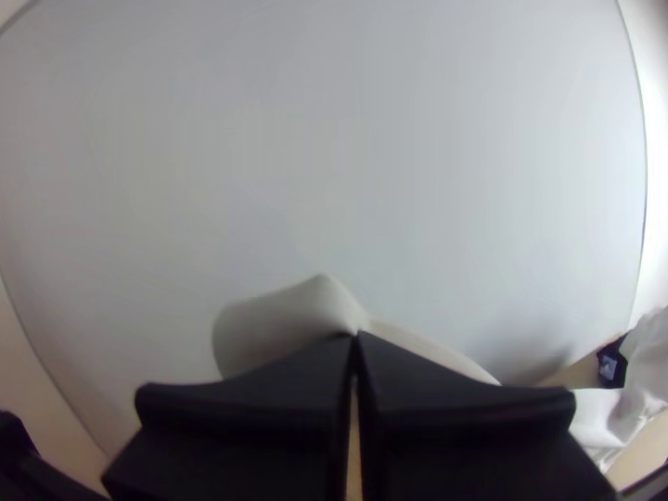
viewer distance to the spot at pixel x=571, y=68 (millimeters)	521
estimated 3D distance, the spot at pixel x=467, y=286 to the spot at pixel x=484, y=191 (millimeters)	201
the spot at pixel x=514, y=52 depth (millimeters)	500
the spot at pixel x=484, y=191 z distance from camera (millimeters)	577
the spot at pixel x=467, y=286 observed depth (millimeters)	630
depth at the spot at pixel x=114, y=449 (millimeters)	630
